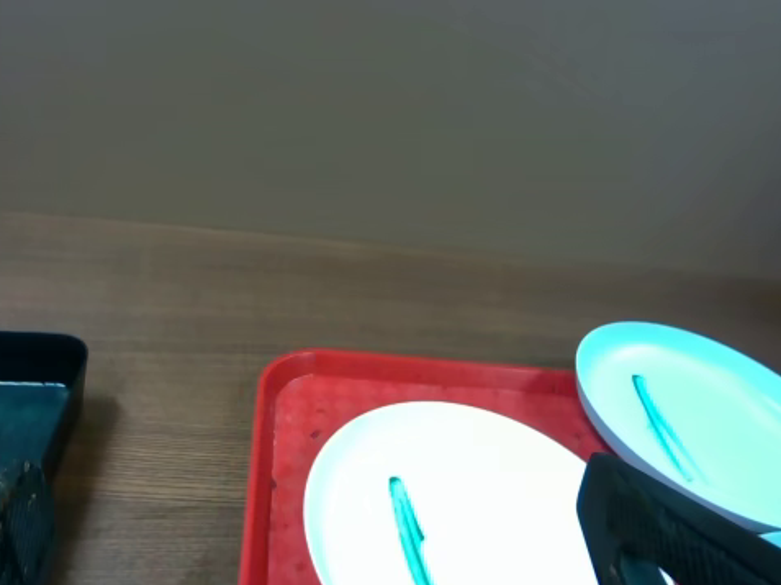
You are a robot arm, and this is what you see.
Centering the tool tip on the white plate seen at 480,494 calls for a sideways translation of 97 millimeters to the right.
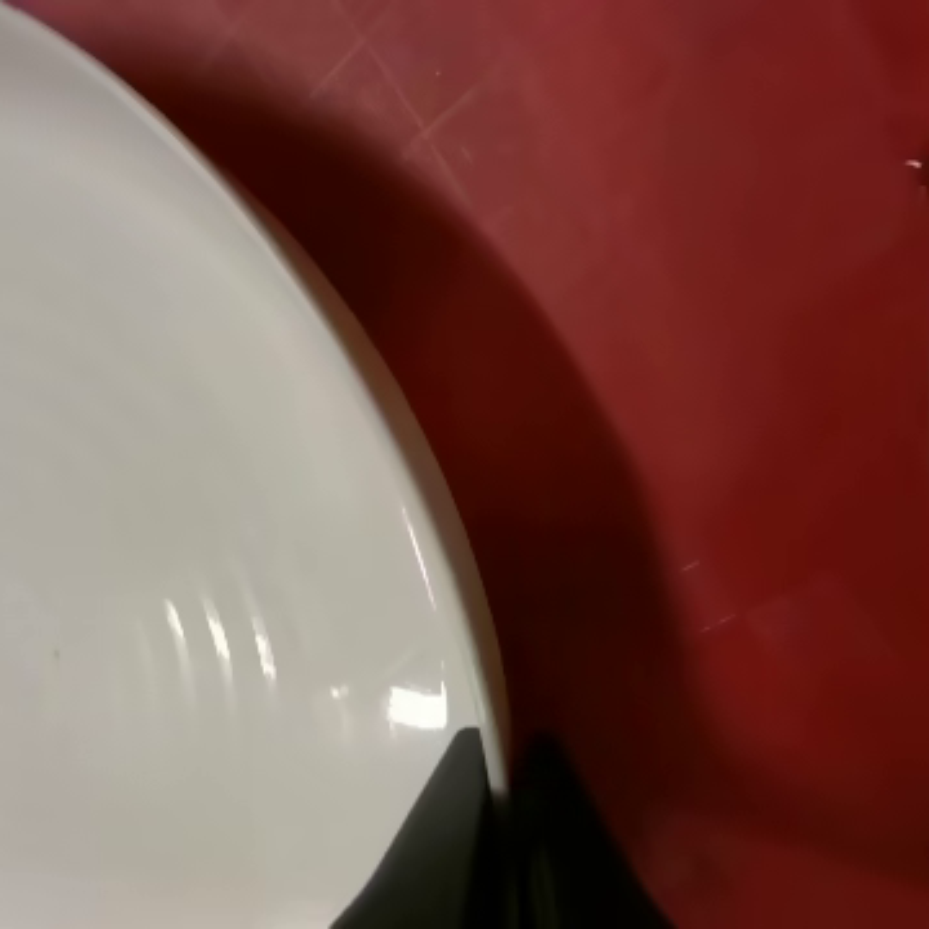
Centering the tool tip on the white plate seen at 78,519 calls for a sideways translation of 60 millimeters to the left.
